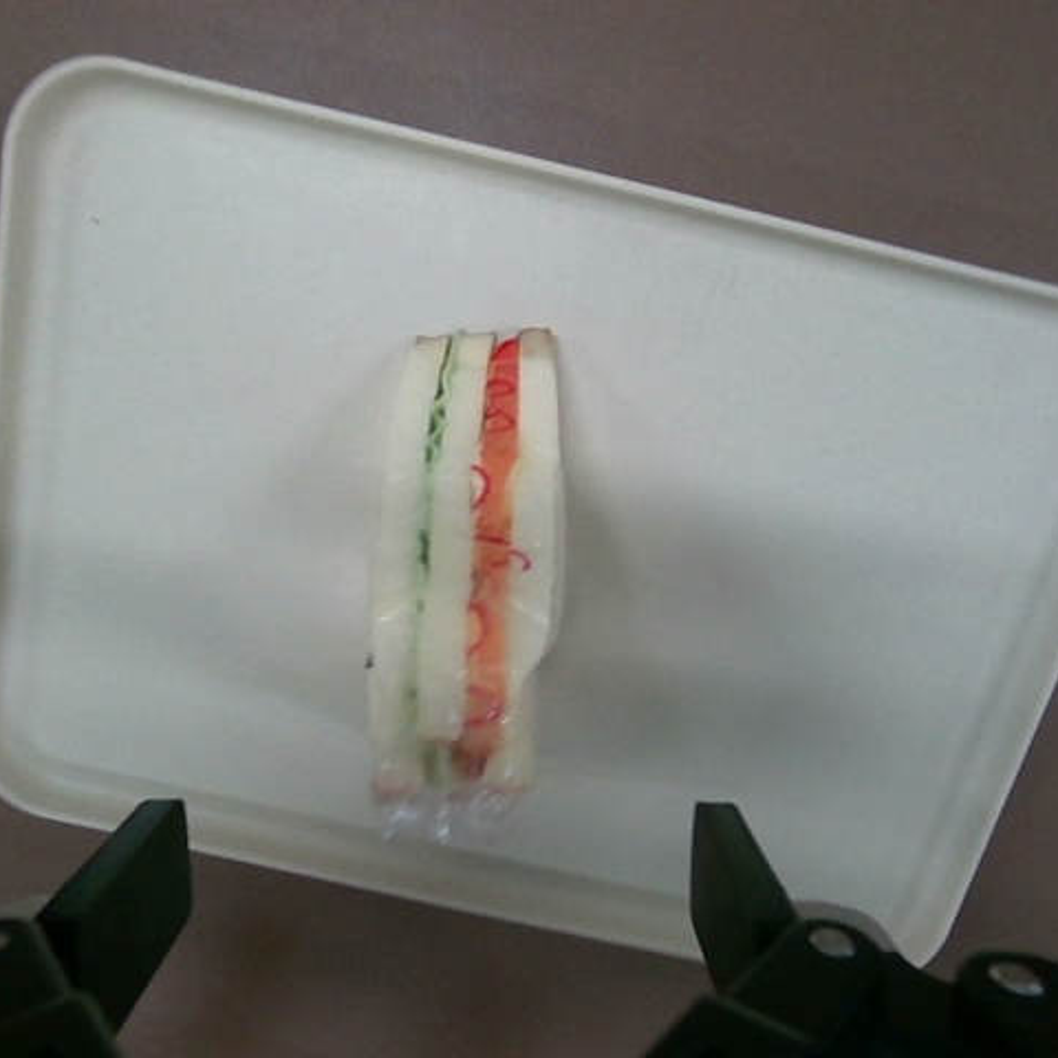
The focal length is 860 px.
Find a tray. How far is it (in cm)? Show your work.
Position in the image: (858, 552)
Edges: (437, 902), (610, 180)
Span in pixels = sqrt((610 - 437)**2 + (902 - 180)**2) = 742 px
Actual span ~ 27.2 cm
Depth = focal length * actual span / span in pixels = 860 * 27.2 / 742 = 31.5 cm
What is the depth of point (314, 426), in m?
0.29
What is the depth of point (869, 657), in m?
0.31
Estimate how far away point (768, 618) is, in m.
0.30
